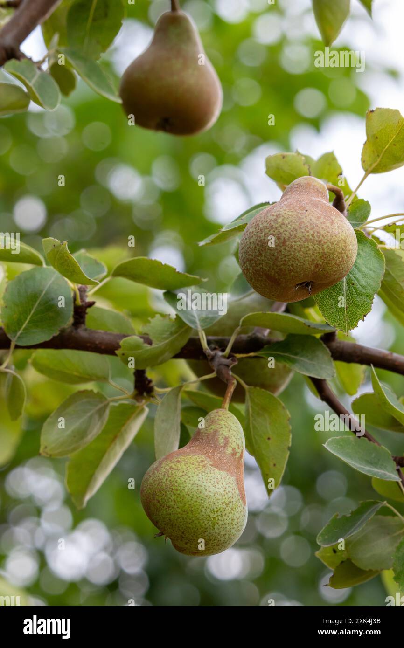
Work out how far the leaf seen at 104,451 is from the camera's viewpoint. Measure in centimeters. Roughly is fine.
Looks like 72 cm.
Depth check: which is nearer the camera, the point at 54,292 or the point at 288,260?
The point at 288,260, it seems.
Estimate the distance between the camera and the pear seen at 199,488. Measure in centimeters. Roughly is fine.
It's 54 cm away.
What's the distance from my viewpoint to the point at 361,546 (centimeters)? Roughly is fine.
That's 65 cm.
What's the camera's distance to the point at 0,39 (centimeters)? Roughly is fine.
71 cm.
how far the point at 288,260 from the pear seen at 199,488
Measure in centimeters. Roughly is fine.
My estimate is 13 cm.
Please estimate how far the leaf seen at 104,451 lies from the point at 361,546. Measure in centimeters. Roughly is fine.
19 cm
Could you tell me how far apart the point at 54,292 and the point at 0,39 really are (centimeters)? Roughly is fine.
About 19 cm, straight-line.
